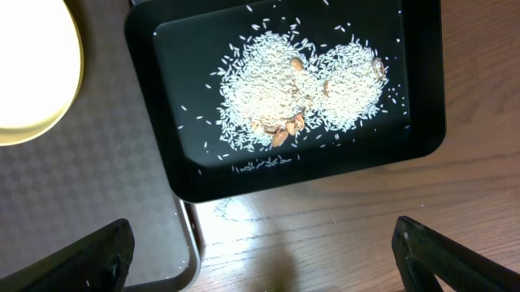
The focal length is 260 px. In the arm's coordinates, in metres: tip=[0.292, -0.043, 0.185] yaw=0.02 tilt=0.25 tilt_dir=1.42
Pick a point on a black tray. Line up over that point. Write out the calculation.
Black tray: at (398, 137)
Where the gripper would land: (250, 144)
Gap right in the picture ≈ 0.164 m
Gap up in the picture ≈ 0.008 m
Picture right, in the arm's axes = (cos(yaw), sin(yaw)) = (cos(0.02), sin(0.02)) = (1.000, 0.020)
Picture up, in the arm's axes = (-sin(yaw), cos(yaw)) = (-0.020, 1.000)
Move = gap right × picture right + gap up × picture up = 0.164 × (1.000, 0.020) + 0.008 × (-0.020, 1.000) = (0.164, 0.011) m
Target = tip + move = (0.292, -0.043) + (0.164, 0.011) = (0.456, -0.032) m
Length of the move = √(0.164² + 0.011²) = 0.164 m
Lined up before the move (within 0.02 m)? 0.164 ≥ 0.02, so no
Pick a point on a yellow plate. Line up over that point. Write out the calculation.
Yellow plate: at (41, 48)
Where the gripper would land: (250, 144)
Gap right in the picture ≈ -0.206 m
Gap up in the picture ≈ 0.097 m
Picture right, in the arm's axes = (cos(yaw), sin(yaw)) = (cos(0.02), sin(0.02)) = (1.000, 0.020)
Picture up, in the arm's axes = (-sin(yaw), cos(yaw)) = (-0.020, 1.000)
Move = gap right × picture right + gap up × picture up = -0.206 × (1.000, 0.020) + 0.097 × (-0.020, 1.000) = (-0.208, 0.093) m
Target = tip + move = (0.292, -0.043) + (-0.208, 0.093) = (0.084, 0.050) m
Length of the move = √((-0.208)² + 0.093²) = 0.228 m
Lined up before the move (within 0.02 m)? 0.228 ≥ 0.02, so no
